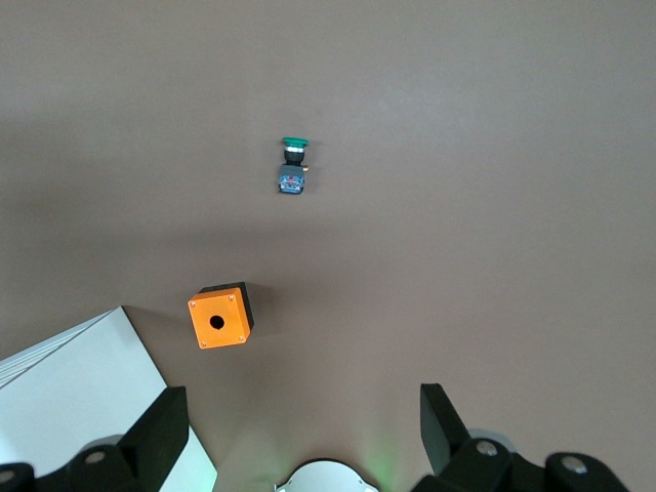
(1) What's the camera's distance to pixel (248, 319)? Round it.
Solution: 25 inches
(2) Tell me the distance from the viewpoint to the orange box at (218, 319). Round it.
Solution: 23 inches
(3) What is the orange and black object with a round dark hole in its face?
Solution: A small box
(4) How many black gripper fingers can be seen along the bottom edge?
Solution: There are two black gripper fingers.
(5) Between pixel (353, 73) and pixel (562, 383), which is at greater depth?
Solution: pixel (562, 383)
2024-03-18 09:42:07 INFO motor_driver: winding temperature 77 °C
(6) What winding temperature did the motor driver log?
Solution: The motor driver logged a winding temperature of 77 °C.
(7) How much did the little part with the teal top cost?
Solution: The photo doesn't show what it cost, so I can't tell.
